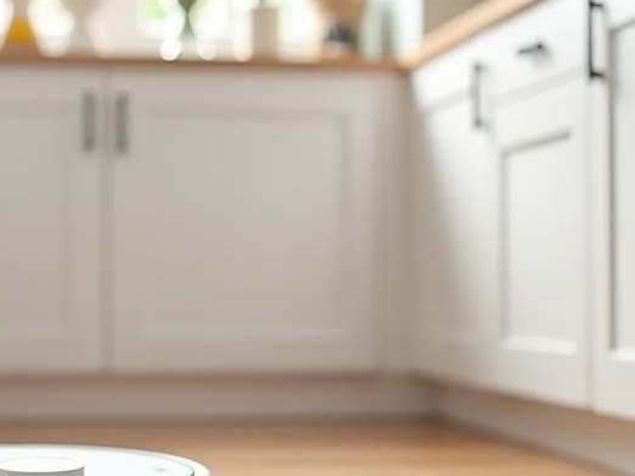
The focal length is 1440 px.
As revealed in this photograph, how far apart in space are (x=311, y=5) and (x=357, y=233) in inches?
23.7

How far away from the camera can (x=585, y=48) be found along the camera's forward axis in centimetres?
222

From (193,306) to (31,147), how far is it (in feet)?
1.62

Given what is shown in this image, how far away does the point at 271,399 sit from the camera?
330 cm

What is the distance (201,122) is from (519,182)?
0.87 m

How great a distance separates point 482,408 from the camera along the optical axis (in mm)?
3042

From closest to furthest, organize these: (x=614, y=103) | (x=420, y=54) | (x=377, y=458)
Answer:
1. (x=614, y=103)
2. (x=377, y=458)
3. (x=420, y=54)

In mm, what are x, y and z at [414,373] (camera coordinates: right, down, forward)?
(213, 301, 3227)

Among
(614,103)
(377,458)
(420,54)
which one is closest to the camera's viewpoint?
(614,103)

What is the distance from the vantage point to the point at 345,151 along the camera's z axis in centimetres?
323

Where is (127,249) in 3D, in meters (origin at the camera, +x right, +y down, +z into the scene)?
(-0.41, 0.02, 3.11)

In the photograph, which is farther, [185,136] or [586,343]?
[185,136]

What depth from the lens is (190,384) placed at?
10.7 feet

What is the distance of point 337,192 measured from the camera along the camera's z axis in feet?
10.6

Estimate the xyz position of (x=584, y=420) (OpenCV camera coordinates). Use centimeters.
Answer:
(46, 31, 252)

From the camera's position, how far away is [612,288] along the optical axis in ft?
7.09

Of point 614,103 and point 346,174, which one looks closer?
point 614,103

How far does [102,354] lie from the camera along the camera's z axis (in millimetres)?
3099

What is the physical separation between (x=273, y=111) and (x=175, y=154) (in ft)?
0.79

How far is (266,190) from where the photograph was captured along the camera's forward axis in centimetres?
318

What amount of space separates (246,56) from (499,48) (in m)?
0.84

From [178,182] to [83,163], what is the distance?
21cm

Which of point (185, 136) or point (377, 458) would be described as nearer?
point (377, 458)
